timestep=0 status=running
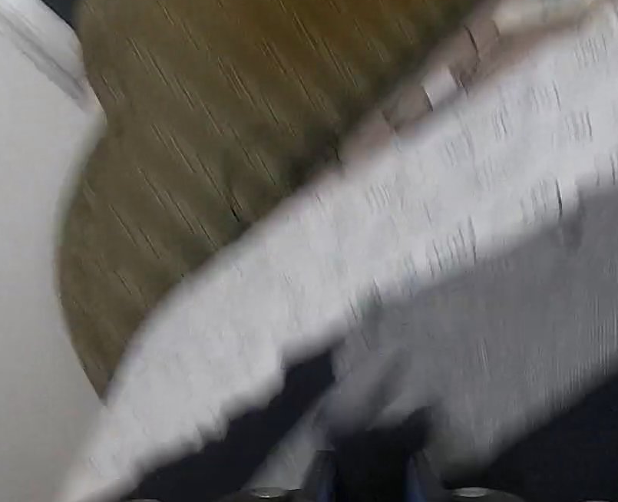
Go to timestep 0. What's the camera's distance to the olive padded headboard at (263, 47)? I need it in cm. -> 100.3
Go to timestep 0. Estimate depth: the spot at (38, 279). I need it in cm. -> 95.3
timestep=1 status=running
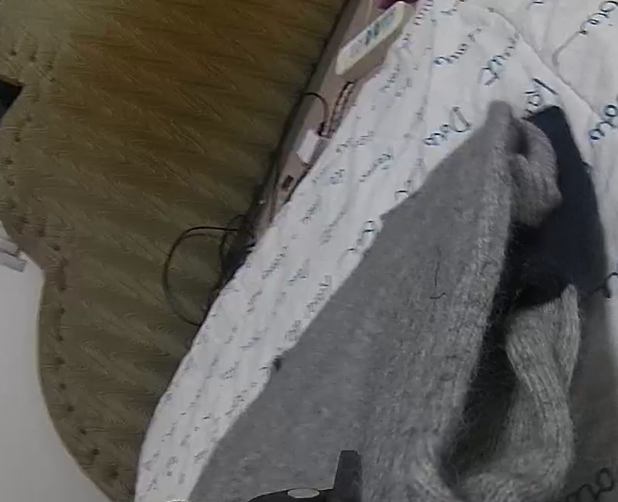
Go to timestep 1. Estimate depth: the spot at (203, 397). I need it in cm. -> 65.8
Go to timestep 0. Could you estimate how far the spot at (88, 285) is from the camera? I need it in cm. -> 91.3
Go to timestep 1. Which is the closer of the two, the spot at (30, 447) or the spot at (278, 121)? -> spot at (30, 447)
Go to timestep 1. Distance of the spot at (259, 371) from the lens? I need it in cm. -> 49.7
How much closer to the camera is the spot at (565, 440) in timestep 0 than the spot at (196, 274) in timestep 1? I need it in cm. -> 91.2
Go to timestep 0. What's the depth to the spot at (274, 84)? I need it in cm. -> 101.0
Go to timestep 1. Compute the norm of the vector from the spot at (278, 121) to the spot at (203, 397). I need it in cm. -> 74.9
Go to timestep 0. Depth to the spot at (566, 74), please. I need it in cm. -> 39.6
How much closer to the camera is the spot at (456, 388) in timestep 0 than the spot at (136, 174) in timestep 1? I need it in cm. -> 84.5
